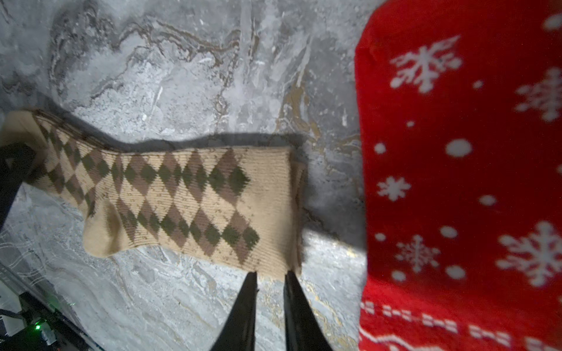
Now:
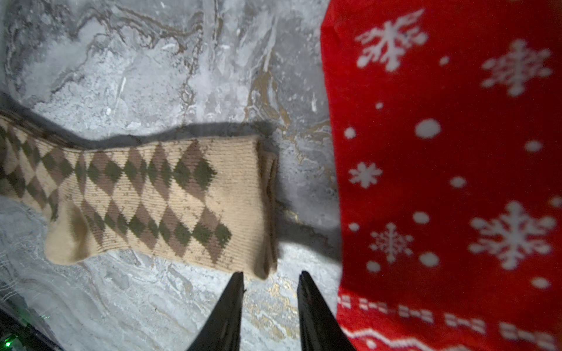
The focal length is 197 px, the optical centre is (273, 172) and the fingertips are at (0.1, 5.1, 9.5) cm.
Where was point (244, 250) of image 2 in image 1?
[271, 253]
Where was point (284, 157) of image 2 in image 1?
[313, 168]
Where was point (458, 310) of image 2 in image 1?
[483, 323]
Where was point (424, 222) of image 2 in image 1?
[451, 236]
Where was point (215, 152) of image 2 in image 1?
[249, 161]
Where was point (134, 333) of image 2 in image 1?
[157, 324]
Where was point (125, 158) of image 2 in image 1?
[160, 162]
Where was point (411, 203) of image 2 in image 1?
[439, 217]
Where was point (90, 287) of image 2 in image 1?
[117, 279]
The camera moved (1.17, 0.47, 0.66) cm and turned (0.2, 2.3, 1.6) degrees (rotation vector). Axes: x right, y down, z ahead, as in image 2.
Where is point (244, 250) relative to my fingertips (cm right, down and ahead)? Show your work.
Match in image 1: (271, 253)
Lens distortion: small
Without the rotation = (271, 253) rotated by (-0.2, -2.3, -1.6) degrees = (265, 254)
Parallax in x = 265 - 244 = 21 px
Pixels from centre = 265 - 273 = -8 px
Depth = (focal length * move right - pixels from centre * move ahead) / parallax = (197 * 1.17 - (-8) * 0.66) / 21 = (230.49 - (-5.28)) / 21 = 235.77 / 21 = 11.2 cm
Right of the camera ≈ -1.7 cm
Down from the camera ≈ 4.1 cm
From the fingertips = (right, down, depth) - fingertips = (-1.7, 4.1, 11.2) - (0.1, 5.1, 9.5) = (-1.8, -1.0, 1.7) cm
Between the fingers? no
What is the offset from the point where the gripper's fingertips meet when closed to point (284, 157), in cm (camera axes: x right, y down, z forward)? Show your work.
Match in image 1: (313, 168)
Lens distortion: small
Without the rotation = (313, 168) rotated by (-0.2, -2.3, -1.6) degrees = (305, 168)
Parallax in x = 305 - 284 = 21 px
Pixels from centre = 305 - 273 = 32 px
Depth = (focal length * move right - pixels from centre * move ahead) / parallax = (197 * 1.17 - 32 * 0.66) / 21 = (230.49 - 21.12) / 21 = 209.37 / 21 = 10.0 cm
Right of the camera = (x - centre x) * depth / focal length = (284 - 273) * 10.0 / 197 = 0.6 cm
Down from the camera = (y - centre y) * depth / focal length = (157 - 172) * 10.0 / 197 = -0.8 cm
From the fingertips = (right, down, depth) - fingertips = (0.6, -0.8, 10.0) - (0.1, 5.1, 9.5) = (0.5, -5.9, 0.5) cm
Between the fingers? no
